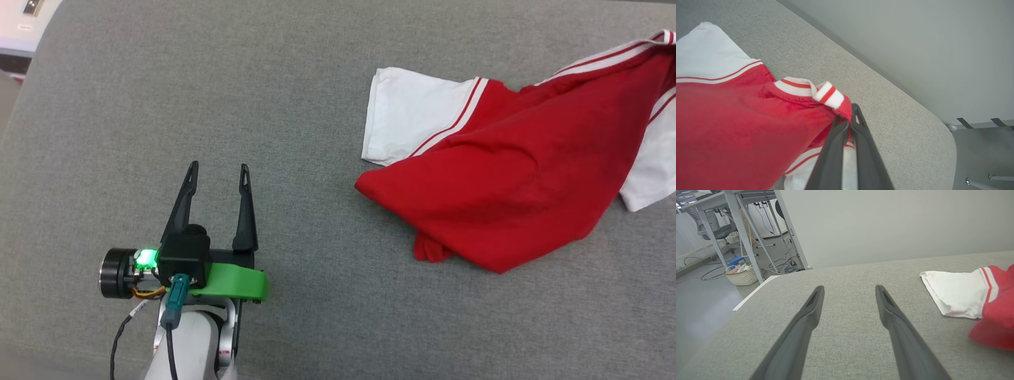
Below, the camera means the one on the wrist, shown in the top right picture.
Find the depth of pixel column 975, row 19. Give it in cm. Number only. 23.7
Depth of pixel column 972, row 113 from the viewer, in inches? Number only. 15.6
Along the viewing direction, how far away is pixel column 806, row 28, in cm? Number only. 28.1
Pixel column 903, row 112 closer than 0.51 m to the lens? Yes
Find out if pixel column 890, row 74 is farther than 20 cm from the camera Yes
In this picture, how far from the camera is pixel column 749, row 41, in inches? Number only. 8.8
